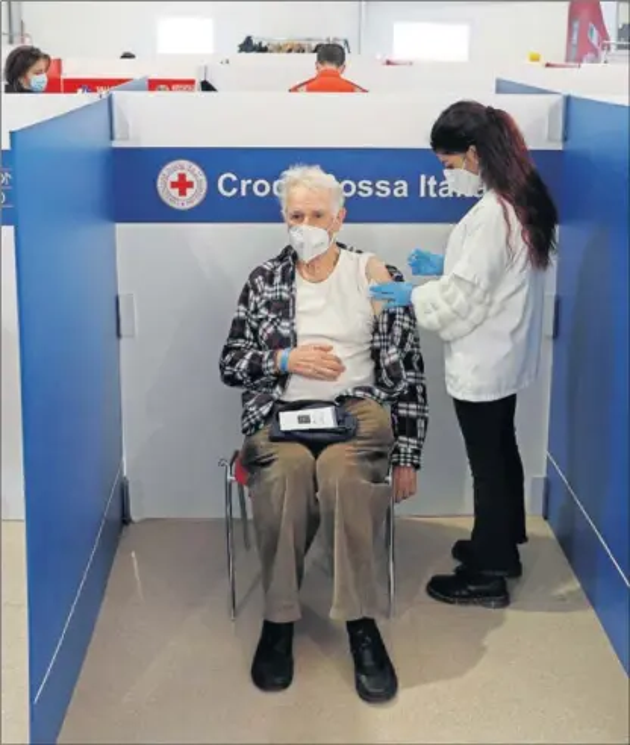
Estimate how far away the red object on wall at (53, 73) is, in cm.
677.3
